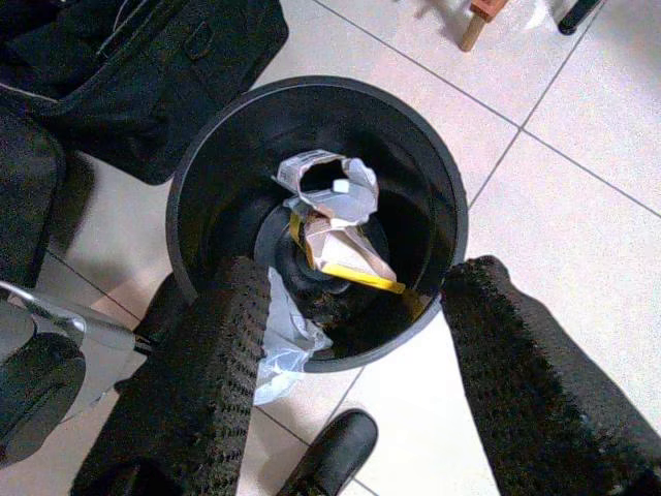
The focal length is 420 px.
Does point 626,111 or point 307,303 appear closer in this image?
point 307,303

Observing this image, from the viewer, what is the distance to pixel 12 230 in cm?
44.3

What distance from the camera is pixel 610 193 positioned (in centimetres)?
61.4

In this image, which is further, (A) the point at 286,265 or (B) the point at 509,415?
(A) the point at 286,265

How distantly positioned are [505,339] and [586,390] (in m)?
0.015

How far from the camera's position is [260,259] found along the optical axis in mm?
526

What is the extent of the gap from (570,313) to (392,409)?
0.289m

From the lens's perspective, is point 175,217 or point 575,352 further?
point 175,217

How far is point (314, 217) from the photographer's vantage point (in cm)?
40.0

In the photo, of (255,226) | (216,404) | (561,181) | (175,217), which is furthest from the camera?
(561,181)

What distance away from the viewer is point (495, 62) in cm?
65.3

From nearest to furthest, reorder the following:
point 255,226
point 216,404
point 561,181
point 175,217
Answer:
point 216,404
point 175,217
point 255,226
point 561,181

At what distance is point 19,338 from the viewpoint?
9.16 inches

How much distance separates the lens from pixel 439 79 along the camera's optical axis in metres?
0.651

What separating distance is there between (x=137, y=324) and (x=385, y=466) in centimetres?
38.3

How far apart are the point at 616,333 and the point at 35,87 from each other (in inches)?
29.49

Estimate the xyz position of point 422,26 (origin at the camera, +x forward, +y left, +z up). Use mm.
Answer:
(661, -153, 357)

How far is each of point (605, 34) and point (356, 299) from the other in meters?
0.598

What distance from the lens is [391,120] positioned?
1.188 ft

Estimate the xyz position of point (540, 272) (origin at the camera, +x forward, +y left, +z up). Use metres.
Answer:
(0.598, -0.309, -0.037)

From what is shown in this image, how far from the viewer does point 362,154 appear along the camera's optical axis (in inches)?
16.85

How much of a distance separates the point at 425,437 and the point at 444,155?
390mm

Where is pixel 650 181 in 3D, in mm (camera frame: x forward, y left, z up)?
(614, -485, 99)
